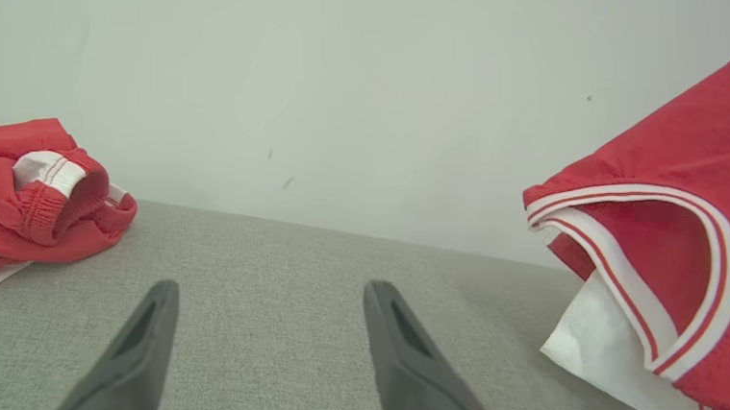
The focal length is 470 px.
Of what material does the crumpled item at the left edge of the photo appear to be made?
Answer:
Woven or knitted fabric
Of the two, the red jersey @ column 669, row 145 and the pale wall @ column 265, row 59, which is closest to the camera?
Answer:
red jersey
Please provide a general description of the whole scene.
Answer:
Two grey gripper fingers extend over a grey surface in front of a pale wall. A crumpled red and white item lies on the left, and another red item with white trim is partly visible on the right.
How much is the distance from the red jersey @ column 669, row 145 to the pale wall @ column 265, row 59 in centimetres? Number only.
Answer:
39.2
Judging by depth only, is pixel column 658, row 356 nearer to the viewer than pixel column 412, row 121? True or false?
Answer:
True
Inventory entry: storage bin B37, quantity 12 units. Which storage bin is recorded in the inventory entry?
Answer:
Storage bin B37
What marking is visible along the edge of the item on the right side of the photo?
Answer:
The edge has a white band with a thin red stripe running along it.
